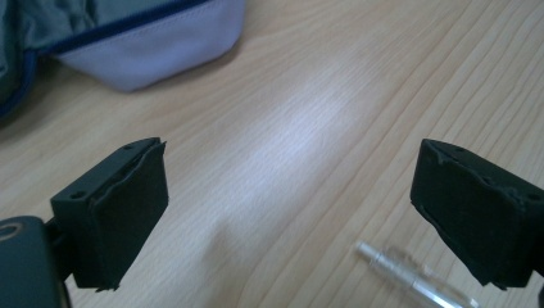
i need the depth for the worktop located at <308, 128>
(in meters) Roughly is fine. about 0.17 m
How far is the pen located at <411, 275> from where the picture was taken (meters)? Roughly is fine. about 0.13 m
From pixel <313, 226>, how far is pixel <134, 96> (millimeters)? about 135 mm
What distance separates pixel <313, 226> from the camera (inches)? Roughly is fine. about 6 in
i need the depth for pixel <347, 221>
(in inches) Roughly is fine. about 6 in
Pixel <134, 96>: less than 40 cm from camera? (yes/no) yes
